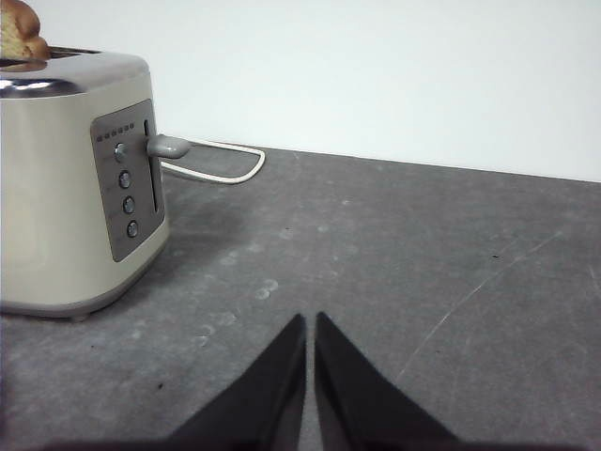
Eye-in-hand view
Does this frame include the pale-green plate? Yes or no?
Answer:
No
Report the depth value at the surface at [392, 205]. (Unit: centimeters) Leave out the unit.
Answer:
56.7
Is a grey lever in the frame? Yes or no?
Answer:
Yes
